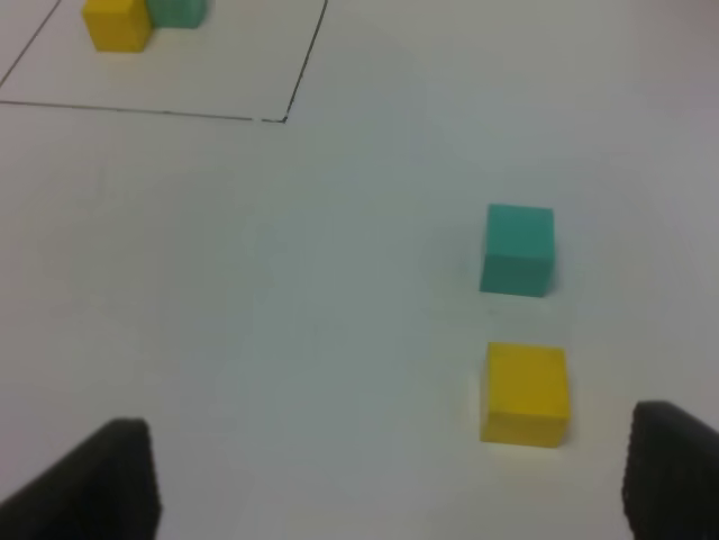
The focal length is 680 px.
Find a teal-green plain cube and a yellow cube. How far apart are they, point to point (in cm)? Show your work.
Teal-green plain cube: at (520, 231), depth: about 41.2 cm
Yellow cube: at (525, 385), depth: about 34.9 cm
Gap across the image: about 8.3 cm
Depth gap = 41.2 - 34.9 = 6.3 cm
Straight-line distance = sqrt(gap across the image^2 + depth gap^2) = sqrt(8.3^2 + 6.3^2) = 10.4 cm
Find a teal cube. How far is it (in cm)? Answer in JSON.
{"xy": [178, 17], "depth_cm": 60.8}
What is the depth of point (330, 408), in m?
0.382
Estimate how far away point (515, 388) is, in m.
0.348
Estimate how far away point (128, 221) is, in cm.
47.4
